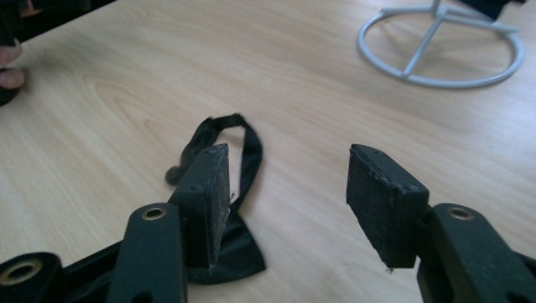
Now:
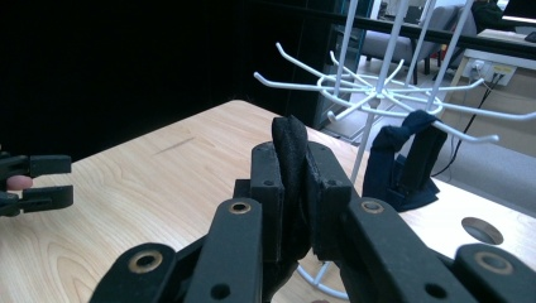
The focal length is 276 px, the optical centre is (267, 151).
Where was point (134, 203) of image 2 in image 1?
[166, 34]
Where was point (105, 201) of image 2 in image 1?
[134, 36]
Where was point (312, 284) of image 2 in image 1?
[401, 76]
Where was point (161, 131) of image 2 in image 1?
out of view
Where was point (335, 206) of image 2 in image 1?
on the gripper
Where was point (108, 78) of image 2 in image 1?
out of view
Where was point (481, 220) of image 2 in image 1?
out of view
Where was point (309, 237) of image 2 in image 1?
on the gripper
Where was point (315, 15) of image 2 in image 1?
out of view
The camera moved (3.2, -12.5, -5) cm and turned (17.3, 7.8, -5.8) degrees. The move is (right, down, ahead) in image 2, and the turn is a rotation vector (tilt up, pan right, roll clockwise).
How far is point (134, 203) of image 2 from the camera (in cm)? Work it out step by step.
Match in image 1: (166, 34)
Lens distortion: small
Without the rotation = (166, 34) rotated by (-17.3, -7.8, 5.8) degrees = (140, 109)
Disparity in y = 109 - 203 = -94 px
Pixels from centre = 109 - 151 = -42 px
Depth = (focal length * move down - pixels from centre * move ahead) / disparity = (276 * (-12.5) - (-42) * (-5)) / (-94) = (-3450 - 210) / (-94) = -3660 / (-94) = 38.9 cm
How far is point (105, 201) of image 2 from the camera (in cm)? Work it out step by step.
Match in image 1: (134, 36)
Lens distortion: small
Without the rotation = (134, 36) rotated by (-17.3, -7.8, 5.8) degrees = (106, 106)
Disparity in y = 106 - 201 = -95 px
Pixels from centre = 106 - 151 = -45 px
Depth = (focal length * move down - pixels from centre * move ahead) / disparity = (276 * (-12.5) - (-45) * (-5)) / (-95) = (-3450 - 225) / (-95) = -3675 / (-95) = 38.7 cm
